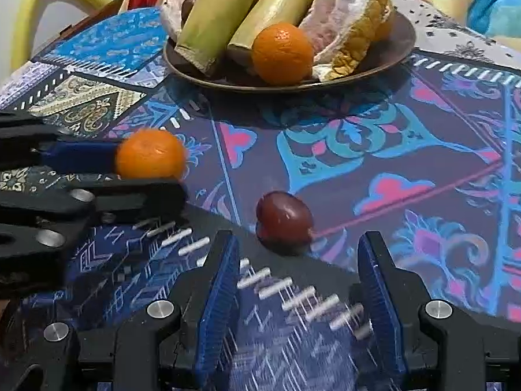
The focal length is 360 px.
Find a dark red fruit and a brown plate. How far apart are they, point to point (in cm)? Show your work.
Dark red fruit: at (285, 216), depth ≈ 14.2 cm
Brown plate: at (399, 44), depth ≈ 23.9 cm
Offset in the image plane ≈ 13.0 cm
Depth offset = 23.9 - 14.2 = 9.7 cm
Total distance = sqrt(offset in the image plane^2 + depth offset^2) = sqrt(13.0^2 + 9.7^2) = 16.2 cm
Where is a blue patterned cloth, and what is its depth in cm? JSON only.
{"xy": [451, 148], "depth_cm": 18.4}
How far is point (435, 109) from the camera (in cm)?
21.1
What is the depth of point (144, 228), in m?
0.155
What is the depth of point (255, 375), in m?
0.107
